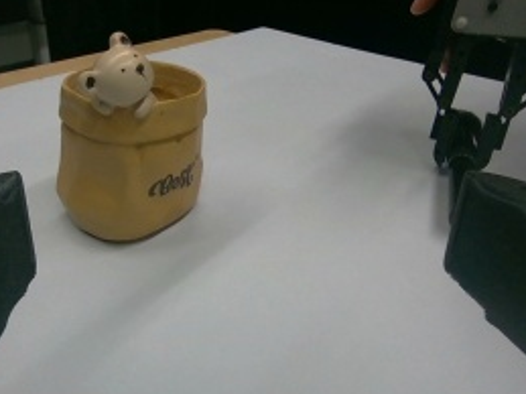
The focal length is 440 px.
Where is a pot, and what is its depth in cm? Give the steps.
Pixel: (128, 161)
Edge pixels: (62, 135), (202, 139)
Size in pixels = sqrt((202 - 62)^2 + (139 - 135)^2) = 140 px
Physical size: about 7.4 cm
Depth = focal length * physical size / size in pixels = 440 * 7.4 / 140 = 23.3 cm
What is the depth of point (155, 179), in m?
0.23
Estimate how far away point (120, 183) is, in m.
0.22
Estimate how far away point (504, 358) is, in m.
0.19
